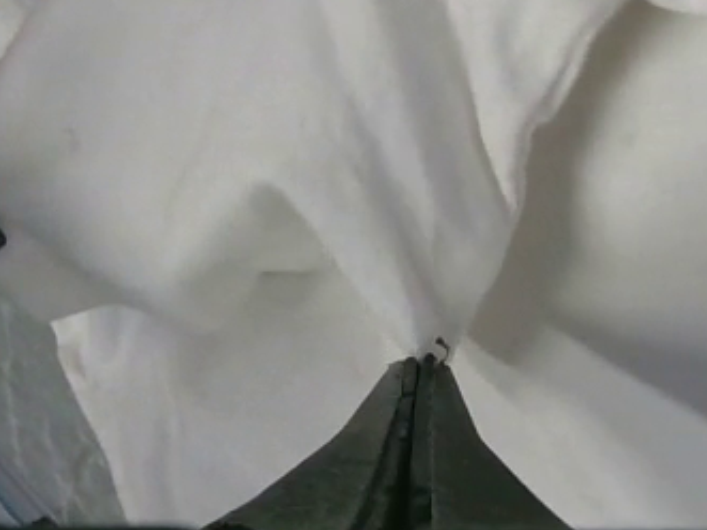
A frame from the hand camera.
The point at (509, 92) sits 12.2 cm from the camera.
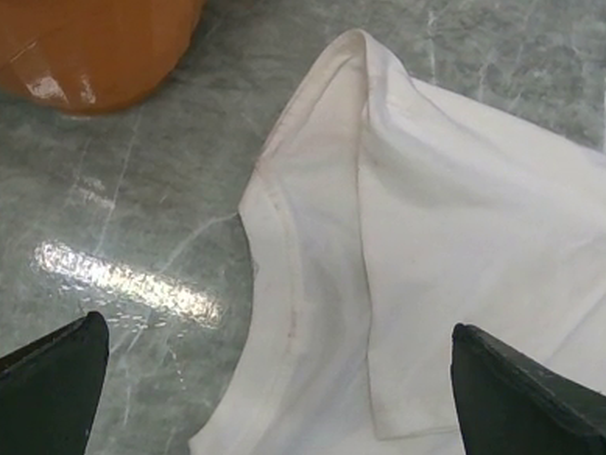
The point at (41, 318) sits 31.3 cm from the camera.
